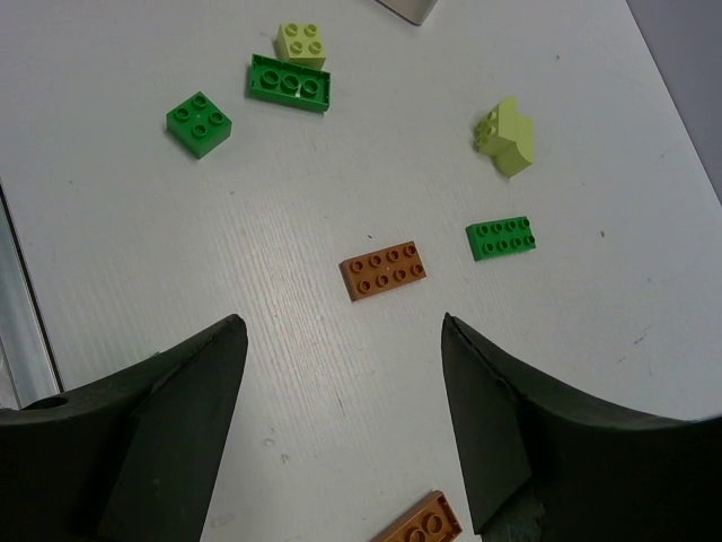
the spot where the small green brick at (500,237) is: what camera-relative move (left/right, up/down, forward/back) gets the orange lego at (372,273) there?
A) 11.4cm right / 3.2cm down / 5.1cm forward
B) 11.4cm right / 3.2cm up / 5.1cm forward
C) 11.4cm left / 3.2cm down / 5.1cm forward
D) 11.4cm left / 3.2cm up / 5.1cm forward
B
Suppose the fingers open to 2cm. Is the small green brick at (500,237) narrow enough to slip between them?
A) Yes
B) No
B
In the picture, is the lime brick at (504,132) further left or further right than the orange lego at (372,273)?
A) left
B) right
B
Looking at the gripper camera image, is the orange lego at (372,273) narrower than 5cm?
A) No
B) Yes
B
Select up or down. In the frame, which way is the lime brick at (504,132) from the small green brick at (500,237)?
A) down
B) up
B
